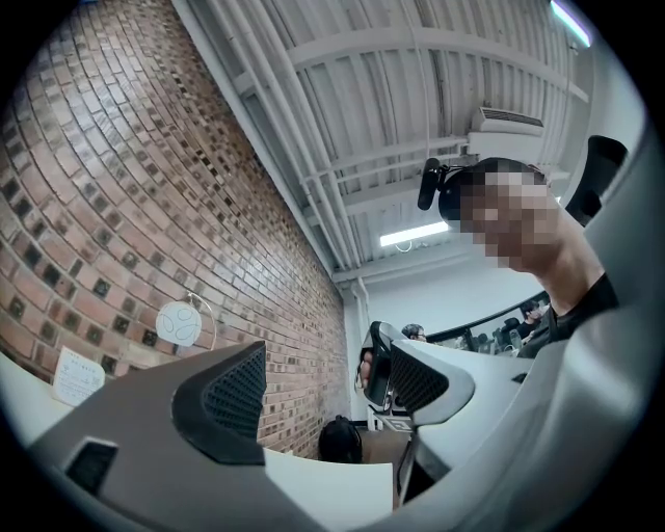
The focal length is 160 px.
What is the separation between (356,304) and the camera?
132.10 inches

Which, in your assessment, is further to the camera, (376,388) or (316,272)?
(316,272)

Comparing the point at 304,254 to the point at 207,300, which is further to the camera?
the point at 304,254

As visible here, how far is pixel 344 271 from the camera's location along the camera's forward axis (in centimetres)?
294.2

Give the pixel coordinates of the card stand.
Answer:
(76,377)

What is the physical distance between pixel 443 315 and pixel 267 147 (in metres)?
3.909

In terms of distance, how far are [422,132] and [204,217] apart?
2327mm

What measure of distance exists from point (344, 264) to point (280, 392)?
2.232 meters

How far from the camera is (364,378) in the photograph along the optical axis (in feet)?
0.631

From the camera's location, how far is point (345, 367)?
244.6 cm

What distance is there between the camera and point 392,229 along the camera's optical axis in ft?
8.729

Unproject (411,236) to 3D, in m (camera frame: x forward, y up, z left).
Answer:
(1.981, 0.368, -1.133)

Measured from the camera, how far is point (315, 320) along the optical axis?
1.655 metres

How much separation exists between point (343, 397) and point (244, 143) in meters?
3.259

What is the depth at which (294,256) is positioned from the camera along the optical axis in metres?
1.504

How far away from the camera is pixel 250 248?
2.944ft

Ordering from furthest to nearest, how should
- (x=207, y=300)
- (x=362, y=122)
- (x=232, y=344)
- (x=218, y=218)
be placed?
(x=362, y=122), (x=218, y=218), (x=232, y=344), (x=207, y=300)

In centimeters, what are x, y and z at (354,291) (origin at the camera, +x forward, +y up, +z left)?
(305.2, -56.2, -50.9)
